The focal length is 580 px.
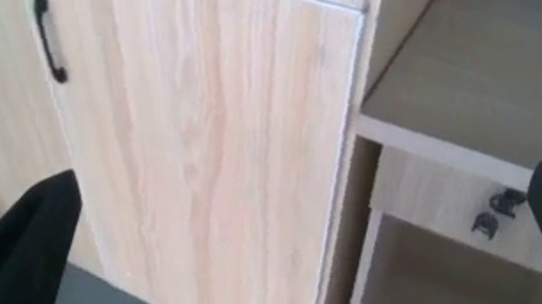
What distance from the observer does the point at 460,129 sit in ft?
1.949

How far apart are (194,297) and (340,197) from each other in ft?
1.357

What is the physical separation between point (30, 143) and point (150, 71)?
33.5 centimetres

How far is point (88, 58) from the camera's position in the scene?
72.9 centimetres

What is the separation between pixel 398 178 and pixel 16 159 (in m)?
0.658

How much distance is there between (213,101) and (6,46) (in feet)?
1.069

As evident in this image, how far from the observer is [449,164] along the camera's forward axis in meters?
0.585

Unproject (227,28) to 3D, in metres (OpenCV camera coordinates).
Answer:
(-0.044, -0.123, 0.608)

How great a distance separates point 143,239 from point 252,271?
202mm

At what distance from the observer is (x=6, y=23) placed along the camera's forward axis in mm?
760

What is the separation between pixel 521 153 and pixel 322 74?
0.676ft

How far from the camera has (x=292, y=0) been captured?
21.94 inches

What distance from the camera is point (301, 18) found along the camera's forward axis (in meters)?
0.564

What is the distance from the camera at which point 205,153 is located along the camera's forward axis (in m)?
0.739

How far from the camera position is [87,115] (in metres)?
0.800

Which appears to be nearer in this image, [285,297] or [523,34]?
[523,34]

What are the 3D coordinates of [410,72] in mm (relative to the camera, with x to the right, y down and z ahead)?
(153, -84, 657)

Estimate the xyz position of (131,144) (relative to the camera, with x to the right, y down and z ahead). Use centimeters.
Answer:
(-19.2, -0.7, 79.7)

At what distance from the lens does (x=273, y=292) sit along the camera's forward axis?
86.7 cm

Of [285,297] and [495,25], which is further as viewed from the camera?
[285,297]

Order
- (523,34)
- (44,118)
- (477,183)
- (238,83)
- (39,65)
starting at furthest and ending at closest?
(44,118) → (39,65) → (523,34) → (238,83) → (477,183)

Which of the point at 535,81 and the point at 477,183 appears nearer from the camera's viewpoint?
the point at 477,183

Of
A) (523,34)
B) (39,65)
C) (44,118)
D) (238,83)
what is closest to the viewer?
(238,83)
